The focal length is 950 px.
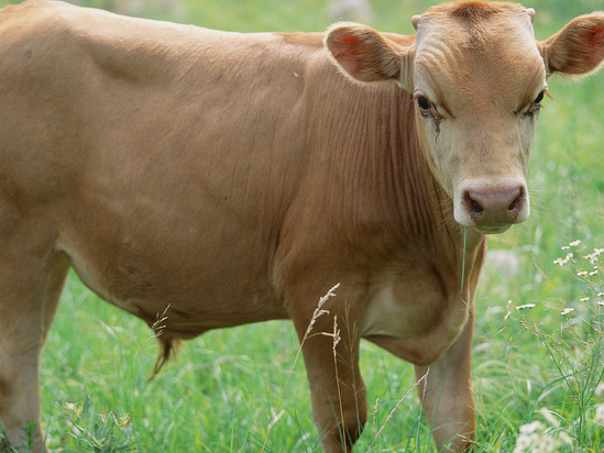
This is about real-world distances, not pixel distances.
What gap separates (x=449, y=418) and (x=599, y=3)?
28.3 feet

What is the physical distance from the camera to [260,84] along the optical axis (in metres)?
3.53

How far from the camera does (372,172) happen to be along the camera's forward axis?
328 cm

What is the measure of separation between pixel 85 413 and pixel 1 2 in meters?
11.3

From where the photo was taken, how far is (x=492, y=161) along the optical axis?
9.23 feet

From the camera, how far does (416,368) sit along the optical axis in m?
3.69

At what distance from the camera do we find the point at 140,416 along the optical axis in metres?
3.90

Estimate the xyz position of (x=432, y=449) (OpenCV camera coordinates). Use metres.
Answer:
(0.48, 0.81, 3.45)

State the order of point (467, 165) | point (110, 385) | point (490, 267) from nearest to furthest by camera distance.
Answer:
point (467, 165), point (110, 385), point (490, 267)

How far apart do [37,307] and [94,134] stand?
0.75m

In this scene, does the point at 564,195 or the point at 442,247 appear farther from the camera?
the point at 564,195

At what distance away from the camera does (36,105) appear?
143 inches

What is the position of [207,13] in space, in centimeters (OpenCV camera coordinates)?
(-121, -272, 1238)

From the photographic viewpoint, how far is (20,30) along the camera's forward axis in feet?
12.2

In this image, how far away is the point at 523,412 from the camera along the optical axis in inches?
149

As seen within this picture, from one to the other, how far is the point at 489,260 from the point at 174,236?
217cm

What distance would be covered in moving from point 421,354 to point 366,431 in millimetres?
576

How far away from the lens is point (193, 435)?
380 centimetres

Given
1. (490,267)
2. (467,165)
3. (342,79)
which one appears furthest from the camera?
(490,267)

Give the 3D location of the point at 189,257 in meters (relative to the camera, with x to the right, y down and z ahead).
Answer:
(-0.41, 0.12, 3.52)

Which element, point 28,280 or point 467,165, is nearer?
point 467,165

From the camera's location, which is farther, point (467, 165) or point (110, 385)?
point (110, 385)

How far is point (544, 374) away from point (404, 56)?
1.57 metres
